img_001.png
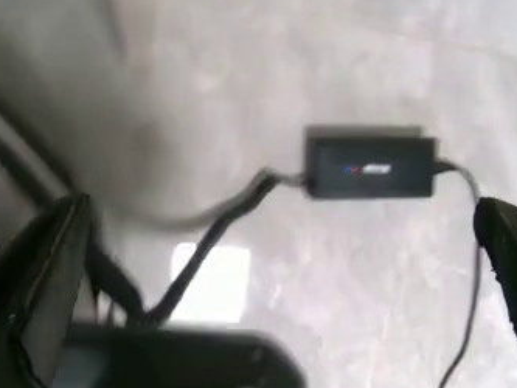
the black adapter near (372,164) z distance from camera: 761 millimeters
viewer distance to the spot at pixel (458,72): 821 millimeters
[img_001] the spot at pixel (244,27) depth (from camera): 749 millimeters
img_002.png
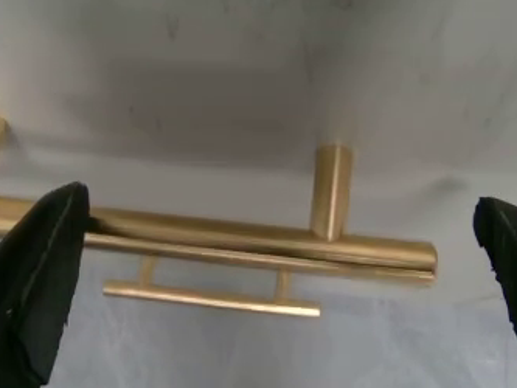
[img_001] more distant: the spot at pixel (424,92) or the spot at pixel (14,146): the spot at pixel (424,92)
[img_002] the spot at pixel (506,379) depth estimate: 499 millimeters
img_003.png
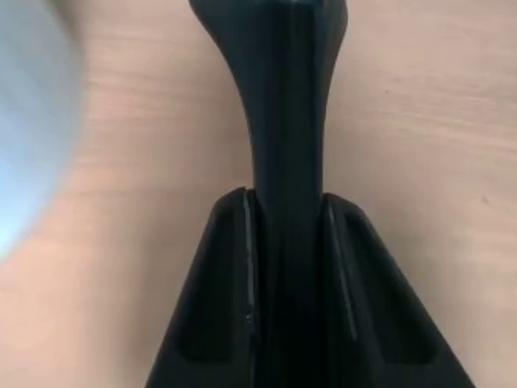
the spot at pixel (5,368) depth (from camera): 164 millimeters
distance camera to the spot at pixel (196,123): 204 millimeters
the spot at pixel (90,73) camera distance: 213 millimeters
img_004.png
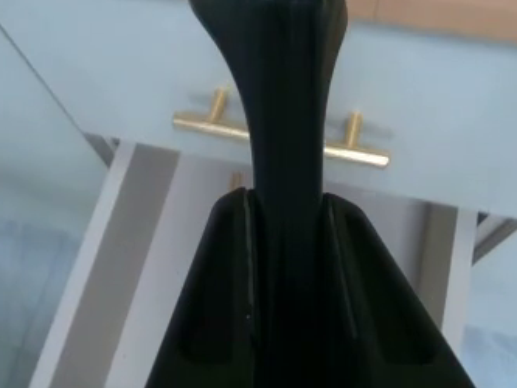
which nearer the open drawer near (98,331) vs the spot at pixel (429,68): the spot at pixel (429,68)
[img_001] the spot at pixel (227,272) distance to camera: 791 millimeters
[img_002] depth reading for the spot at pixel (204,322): 514 millimeters
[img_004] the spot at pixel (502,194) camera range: 385 millimeters
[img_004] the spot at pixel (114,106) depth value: 395 millimeters
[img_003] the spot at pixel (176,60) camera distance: 217 millimeters
